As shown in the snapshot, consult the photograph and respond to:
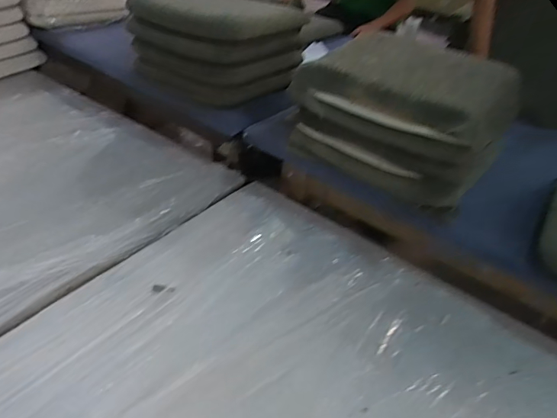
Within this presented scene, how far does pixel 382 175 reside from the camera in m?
1.086

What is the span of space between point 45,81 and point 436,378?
1.740 metres

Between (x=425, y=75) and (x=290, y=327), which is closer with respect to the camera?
(x=290, y=327)

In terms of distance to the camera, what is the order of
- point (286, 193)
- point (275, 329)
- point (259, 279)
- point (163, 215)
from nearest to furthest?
point (275, 329), point (259, 279), point (163, 215), point (286, 193)

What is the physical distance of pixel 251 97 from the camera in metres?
1.464

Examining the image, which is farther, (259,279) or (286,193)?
(286,193)

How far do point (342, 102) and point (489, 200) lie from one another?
549 mm

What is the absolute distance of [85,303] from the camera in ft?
2.997

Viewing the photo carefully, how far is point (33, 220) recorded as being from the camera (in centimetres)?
108.3

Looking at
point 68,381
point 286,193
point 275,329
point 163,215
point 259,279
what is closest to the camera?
point 68,381

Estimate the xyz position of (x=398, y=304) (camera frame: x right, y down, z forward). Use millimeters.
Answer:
(260, 208, 981)

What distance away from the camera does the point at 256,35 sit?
121.5 centimetres

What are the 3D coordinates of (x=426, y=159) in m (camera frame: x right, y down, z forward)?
(0.315, -0.106, 0.960)

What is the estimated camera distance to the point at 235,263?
3.418ft

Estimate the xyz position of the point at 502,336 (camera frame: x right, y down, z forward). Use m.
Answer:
(0.470, 0.268, 0.950)

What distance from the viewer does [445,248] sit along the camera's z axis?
4.224 feet

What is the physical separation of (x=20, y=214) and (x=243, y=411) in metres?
0.737

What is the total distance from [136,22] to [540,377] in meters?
1.379

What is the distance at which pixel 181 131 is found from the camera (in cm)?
258.9

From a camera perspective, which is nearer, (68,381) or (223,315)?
(68,381)

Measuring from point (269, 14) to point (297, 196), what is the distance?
1.649 feet

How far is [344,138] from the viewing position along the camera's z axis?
3.512 feet

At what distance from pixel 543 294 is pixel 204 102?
42.27 inches
